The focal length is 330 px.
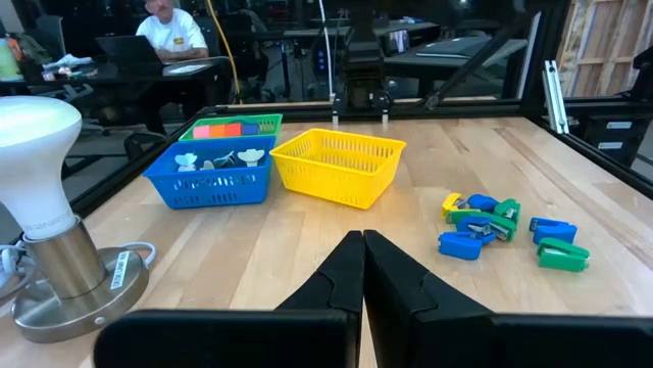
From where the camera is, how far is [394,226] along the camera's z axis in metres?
0.370

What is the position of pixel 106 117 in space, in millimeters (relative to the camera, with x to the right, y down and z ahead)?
(-2326, -735, 3416)

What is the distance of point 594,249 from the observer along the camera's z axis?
31.7cm

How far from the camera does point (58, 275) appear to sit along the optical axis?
0.853 ft

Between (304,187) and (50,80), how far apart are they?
281.8 cm

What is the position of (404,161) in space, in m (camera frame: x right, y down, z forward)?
(0.119, -0.042, 0.524)

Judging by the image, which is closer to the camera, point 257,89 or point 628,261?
point 628,261

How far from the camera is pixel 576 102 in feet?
2.245

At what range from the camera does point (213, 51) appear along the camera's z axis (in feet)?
7.905

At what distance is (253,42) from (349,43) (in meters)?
2.487

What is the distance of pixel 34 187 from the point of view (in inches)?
8.92

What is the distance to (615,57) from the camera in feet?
9.051

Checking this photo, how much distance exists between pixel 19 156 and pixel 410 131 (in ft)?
1.873

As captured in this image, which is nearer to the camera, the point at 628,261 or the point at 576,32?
the point at 628,261

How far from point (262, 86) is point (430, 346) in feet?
10.423

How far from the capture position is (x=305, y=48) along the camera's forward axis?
2816 millimetres

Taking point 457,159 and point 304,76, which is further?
point 304,76

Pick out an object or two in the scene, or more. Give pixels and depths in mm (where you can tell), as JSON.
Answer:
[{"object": "grey stapler removers", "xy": [209, 162]}, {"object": "green basket", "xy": [230, 129], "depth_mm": 543}, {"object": "yellow basket", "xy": [337, 167]}]
